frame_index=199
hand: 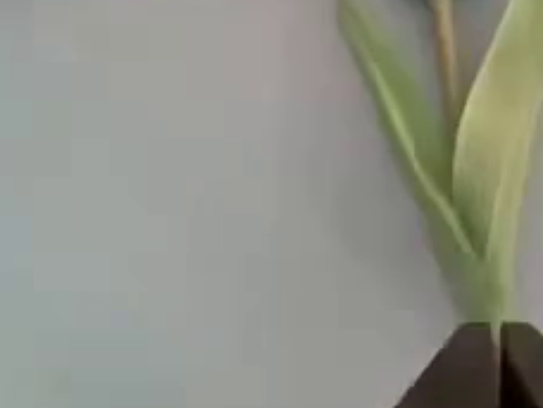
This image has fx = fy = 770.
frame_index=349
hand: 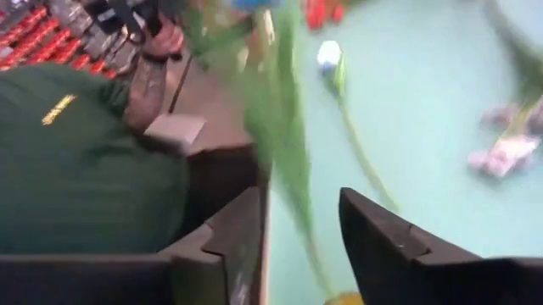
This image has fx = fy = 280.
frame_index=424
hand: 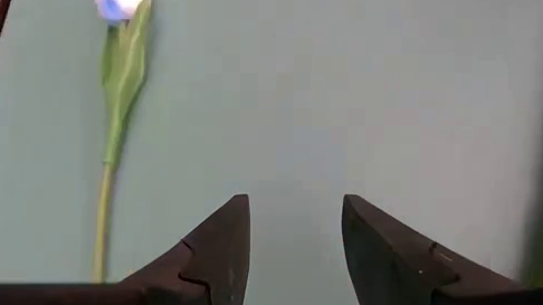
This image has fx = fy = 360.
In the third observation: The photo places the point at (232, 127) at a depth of 206 mm.
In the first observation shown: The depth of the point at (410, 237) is 187 mm.
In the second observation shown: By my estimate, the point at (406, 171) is 323 mm from the camera.
